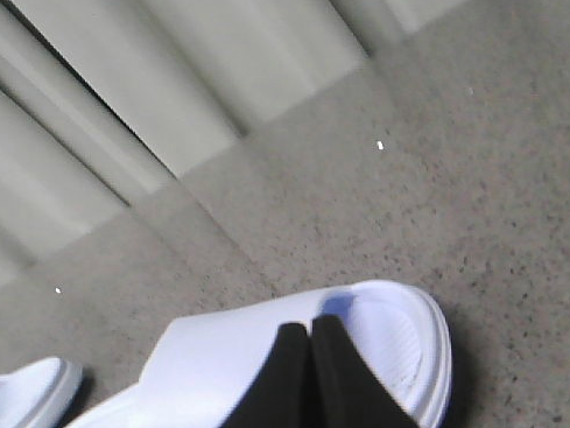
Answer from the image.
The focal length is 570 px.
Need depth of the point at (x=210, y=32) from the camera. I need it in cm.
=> 60.0 centimeters.
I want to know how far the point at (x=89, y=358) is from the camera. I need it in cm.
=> 44.3 centimeters.
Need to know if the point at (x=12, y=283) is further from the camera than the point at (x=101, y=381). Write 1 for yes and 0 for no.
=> 1
